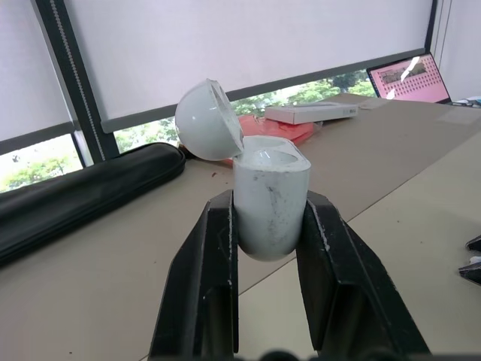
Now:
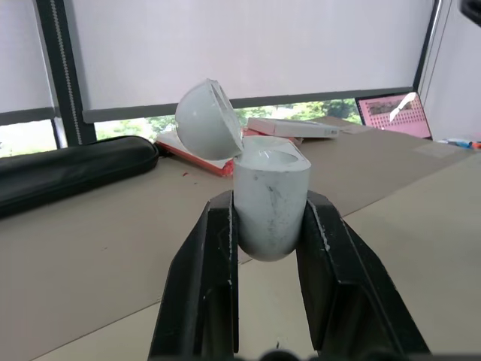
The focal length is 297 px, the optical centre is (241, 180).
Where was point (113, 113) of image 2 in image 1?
[129, 119]
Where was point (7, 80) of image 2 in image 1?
[27, 102]
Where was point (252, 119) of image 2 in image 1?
[268, 108]
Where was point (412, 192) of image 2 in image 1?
[445, 166]
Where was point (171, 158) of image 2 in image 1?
[197, 159]
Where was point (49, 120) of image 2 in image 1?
[69, 135]
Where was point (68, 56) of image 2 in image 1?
[81, 70]
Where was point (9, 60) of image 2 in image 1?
[26, 83]
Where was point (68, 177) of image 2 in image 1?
[107, 193]
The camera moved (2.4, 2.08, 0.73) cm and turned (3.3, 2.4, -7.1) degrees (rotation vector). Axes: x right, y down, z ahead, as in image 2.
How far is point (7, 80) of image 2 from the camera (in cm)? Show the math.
Same point in image 1: (27, 102)
Lens distortion: too large to triangulate
Depth by eye ≈ 59.4 cm
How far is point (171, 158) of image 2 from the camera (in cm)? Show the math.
Same point in image 1: (197, 159)
Lens distortion: small
Without the rotation = (197, 159) rotated by (-3.3, -2.4, 7.1) degrees = (186, 170)
Disparity in x = 186 - 171 = 15 px
Pixels from centre = 186 - 241 = -55 px
Depth = (focal length × move right - pixels from centre × move ahead) / disparity = (297 × 2.4 - (-55) × 0.73) / 15 = (712.8 - (-40.15)) / 15 = 752.95 / 15 = 50.2 cm
